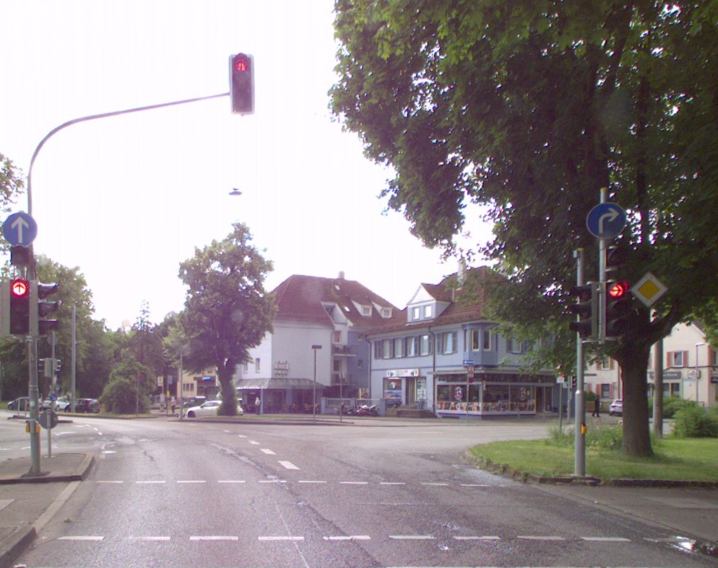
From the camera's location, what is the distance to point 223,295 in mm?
33696

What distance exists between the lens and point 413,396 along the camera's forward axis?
5128 cm

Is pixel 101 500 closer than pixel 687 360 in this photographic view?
Yes

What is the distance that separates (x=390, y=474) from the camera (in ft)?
37.0

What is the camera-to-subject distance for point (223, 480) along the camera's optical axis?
380 inches

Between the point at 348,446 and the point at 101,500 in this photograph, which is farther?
the point at 348,446

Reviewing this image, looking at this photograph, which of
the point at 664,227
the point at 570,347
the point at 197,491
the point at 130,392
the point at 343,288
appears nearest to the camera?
the point at 197,491

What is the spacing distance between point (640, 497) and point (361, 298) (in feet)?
186

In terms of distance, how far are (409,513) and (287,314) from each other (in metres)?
50.7

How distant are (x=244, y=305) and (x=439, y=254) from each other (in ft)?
57.8

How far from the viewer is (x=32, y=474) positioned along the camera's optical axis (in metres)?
9.16

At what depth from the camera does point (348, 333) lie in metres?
61.4

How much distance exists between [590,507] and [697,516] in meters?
1.19

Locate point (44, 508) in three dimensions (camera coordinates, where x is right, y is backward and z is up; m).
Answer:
(-3.99, -6.72, -2.76)

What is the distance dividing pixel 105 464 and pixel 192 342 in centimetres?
2501

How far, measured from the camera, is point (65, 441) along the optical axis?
1751 cm

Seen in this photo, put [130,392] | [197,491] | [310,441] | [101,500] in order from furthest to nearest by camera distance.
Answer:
[130,392]
[310,441]
[197,491]
[101,500]

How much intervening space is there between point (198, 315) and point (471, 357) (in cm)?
2098

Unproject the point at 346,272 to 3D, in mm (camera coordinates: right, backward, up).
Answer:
(-2012, -68732, 1117)

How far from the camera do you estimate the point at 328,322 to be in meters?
59.3

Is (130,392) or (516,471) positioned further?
(130,392)

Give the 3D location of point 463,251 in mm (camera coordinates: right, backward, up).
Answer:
(2649, -17612, 792)

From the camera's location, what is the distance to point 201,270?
36.1 meters
